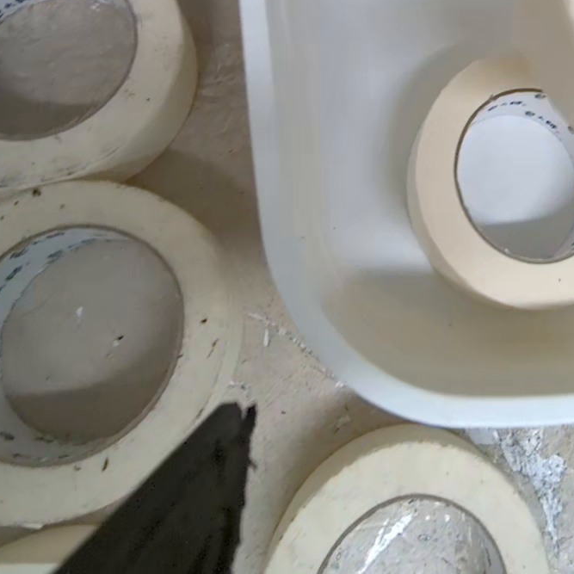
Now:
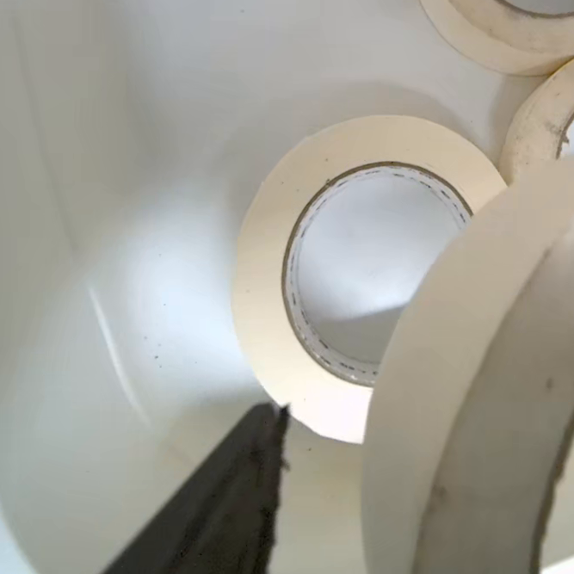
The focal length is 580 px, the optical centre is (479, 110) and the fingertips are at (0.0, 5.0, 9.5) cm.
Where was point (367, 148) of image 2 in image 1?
[519, 78]
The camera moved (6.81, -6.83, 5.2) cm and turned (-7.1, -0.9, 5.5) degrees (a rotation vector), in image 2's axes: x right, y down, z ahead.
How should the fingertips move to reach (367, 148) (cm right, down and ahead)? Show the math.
Match in image 1: (519, 78)
Lens distortion: small
Corrected for the turn = (519, 78) rotated by (7.1, 0.9, -5.5) degrees = (522, 1)
Parallax in x = 522 - 367 = 155 px
Pixels from centre = 522 - 479 = 43 px
Depth = (focal length * move right - pixels from centre * move ahead) / parallax = (580 * 6.81 - 43 * 5.2) / 155 = (3949.8 - 223.6) / 155 = 3726.2 / 155 = 24.0 cm
Right of the camera = (x - centre x) * depth / focal length = (367 - 479) * 24.0 / 580 = -4.6 cm
Down from the camera = (y - centre y) * depth / focal length = (148 - 110) * 24.0 / 580 = 1.6 cm
Offset = (right, down, depth) - fingertips = (-4.6, 1.6, 24.0) - (0.0, 5.0, 9.5) = (-4.6, -3.4, 14.5) cm
Between the fingers? no
